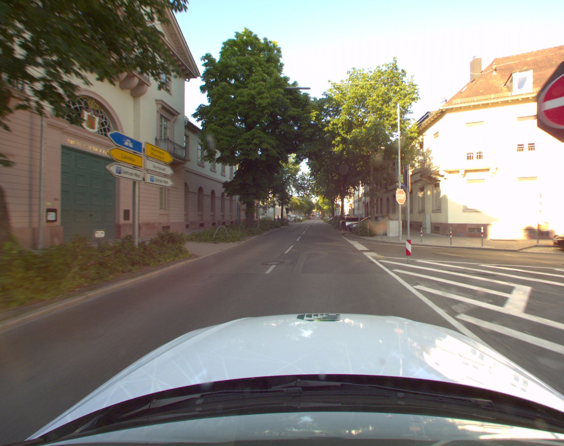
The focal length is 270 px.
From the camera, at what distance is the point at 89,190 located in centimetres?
1495

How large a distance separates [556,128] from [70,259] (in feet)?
26.9

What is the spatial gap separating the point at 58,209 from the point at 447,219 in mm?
20878

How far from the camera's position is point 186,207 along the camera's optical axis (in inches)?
967

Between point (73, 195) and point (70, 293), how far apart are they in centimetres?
1011

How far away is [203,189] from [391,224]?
18.6 meters

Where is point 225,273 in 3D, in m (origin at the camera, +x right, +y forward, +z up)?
(-1.49, 7.65, -1.36)

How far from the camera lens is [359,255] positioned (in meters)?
10.3

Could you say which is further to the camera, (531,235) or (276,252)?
(531,235)

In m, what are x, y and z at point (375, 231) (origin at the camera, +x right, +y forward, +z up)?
(6.80, 18.45, -0.59)

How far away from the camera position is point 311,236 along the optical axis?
795 inches

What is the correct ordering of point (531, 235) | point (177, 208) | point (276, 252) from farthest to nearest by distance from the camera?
1. point (177, 208)
2. point (531, 235)
3. point (276, 252)

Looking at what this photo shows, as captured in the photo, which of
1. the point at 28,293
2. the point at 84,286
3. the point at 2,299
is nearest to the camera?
the point at 2,299

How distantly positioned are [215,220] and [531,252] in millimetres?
27391

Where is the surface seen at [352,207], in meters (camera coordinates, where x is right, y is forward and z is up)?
(17.87, 63.90, 3.84)

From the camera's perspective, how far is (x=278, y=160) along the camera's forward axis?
21.7 metres

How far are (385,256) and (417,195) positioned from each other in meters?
14.5

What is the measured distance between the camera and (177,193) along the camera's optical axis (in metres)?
21.9

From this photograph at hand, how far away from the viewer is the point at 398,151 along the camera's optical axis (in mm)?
15563

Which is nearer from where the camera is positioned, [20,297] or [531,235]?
[20,297]

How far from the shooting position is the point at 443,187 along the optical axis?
16651 mm

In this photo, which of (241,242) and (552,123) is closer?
(552,123)

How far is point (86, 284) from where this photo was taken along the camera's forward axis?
22.1 feet
